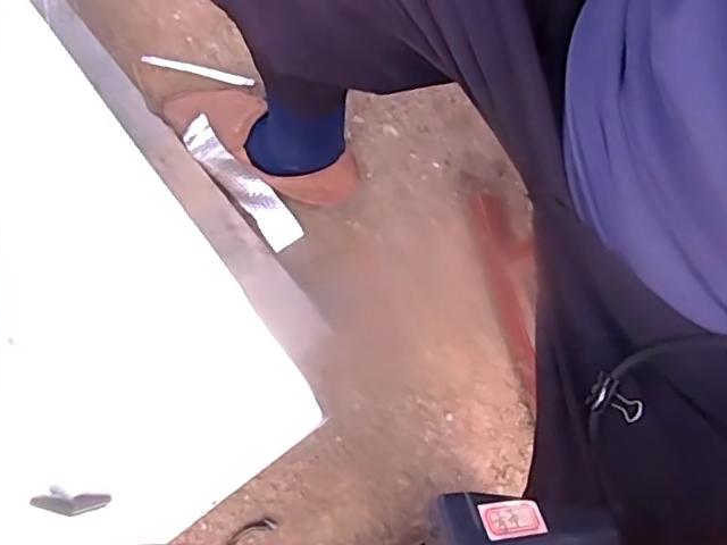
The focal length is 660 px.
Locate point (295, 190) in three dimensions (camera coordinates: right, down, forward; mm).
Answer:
(-80, -98, 786)

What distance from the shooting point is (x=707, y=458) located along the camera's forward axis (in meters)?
0.298

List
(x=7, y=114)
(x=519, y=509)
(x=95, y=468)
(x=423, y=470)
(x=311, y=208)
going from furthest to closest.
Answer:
(x=311, y=208)
(x=423, y=470)
(x=7, y=114)
(x=95, y=468)
(x=519, y=509)

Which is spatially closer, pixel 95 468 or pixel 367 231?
pixel 95 468

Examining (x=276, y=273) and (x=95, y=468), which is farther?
(x=276, y=273)

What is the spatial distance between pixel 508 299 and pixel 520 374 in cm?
8.5

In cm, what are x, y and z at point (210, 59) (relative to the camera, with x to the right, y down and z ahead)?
(-19.7, -27.5, 85.6)

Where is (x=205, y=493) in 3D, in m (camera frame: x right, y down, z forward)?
(-0.085, 0.119, 0.358)

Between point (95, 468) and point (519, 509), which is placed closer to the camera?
point (519, 509)

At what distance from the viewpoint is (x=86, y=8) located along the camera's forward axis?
2.840 feet

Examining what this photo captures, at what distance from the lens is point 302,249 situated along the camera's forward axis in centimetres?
77.3

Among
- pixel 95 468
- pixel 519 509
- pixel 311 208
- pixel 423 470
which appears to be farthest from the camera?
pixel 311 208

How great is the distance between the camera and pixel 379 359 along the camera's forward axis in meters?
0.745

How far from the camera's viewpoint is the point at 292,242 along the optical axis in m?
0.774

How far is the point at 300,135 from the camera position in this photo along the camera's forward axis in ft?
2.315

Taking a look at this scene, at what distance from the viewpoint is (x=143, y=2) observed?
883mm

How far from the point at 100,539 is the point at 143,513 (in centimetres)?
2.3

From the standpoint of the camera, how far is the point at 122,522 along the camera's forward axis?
0.348 meters

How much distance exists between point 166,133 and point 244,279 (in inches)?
8.10

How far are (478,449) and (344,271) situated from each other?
24.5cm

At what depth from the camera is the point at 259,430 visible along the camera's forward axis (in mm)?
371

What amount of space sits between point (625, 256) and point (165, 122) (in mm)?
617

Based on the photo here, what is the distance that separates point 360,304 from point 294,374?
1.231 ft
